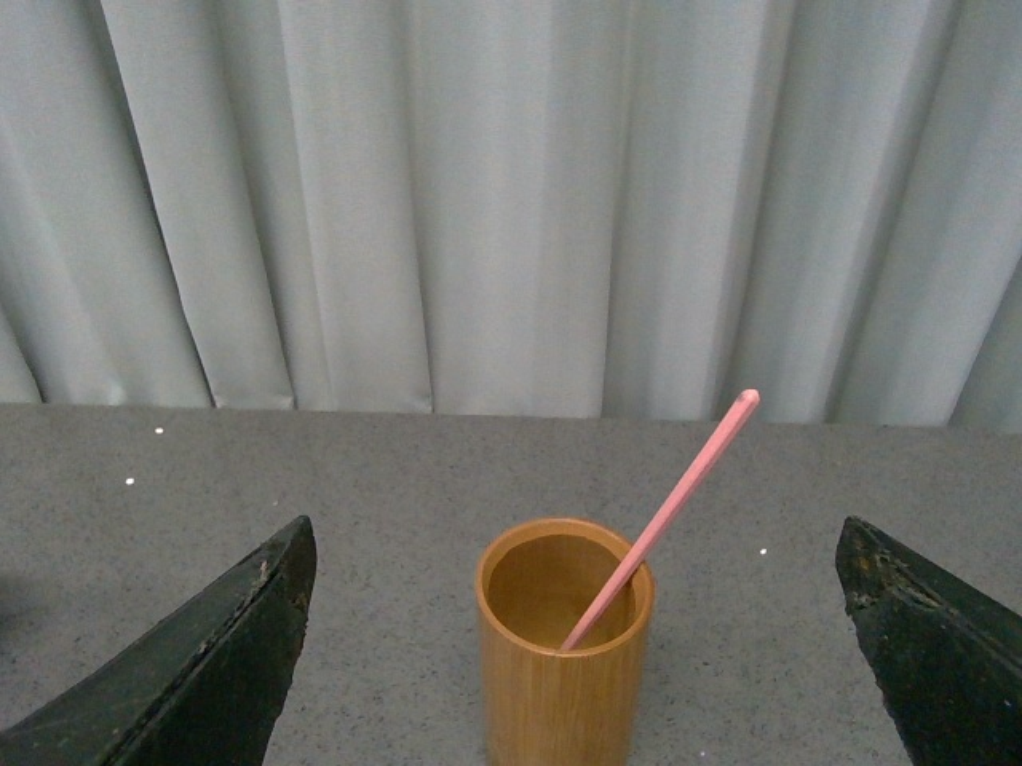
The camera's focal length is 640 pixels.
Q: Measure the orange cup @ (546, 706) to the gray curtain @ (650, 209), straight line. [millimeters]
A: The distance from the orange cup @ (546, 706) to the gray curtain @ (650, 209) is 430 mm.
